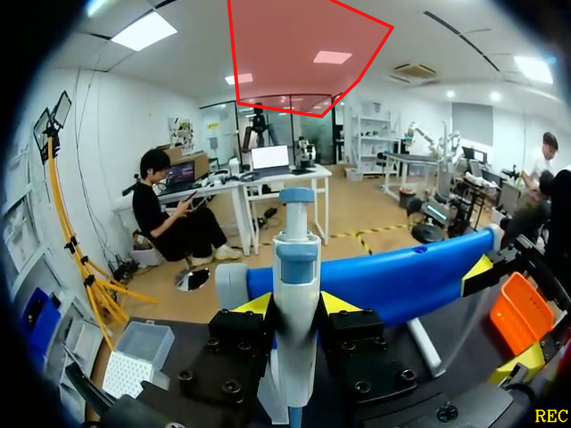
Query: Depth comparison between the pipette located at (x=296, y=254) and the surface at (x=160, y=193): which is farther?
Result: the surface at (x=160, y=193)
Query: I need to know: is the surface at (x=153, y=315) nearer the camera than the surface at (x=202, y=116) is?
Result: yes
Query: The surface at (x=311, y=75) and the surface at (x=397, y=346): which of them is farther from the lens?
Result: the surface at (x=311, y=75)
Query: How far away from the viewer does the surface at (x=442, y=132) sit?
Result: 387 cm
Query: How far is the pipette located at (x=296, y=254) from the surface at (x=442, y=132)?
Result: 643 cm
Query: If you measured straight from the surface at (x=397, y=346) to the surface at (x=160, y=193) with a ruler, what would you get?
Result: 198 cm
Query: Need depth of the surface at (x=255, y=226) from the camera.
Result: 237 cm
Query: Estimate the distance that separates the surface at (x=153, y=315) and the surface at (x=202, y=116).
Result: 541 cm
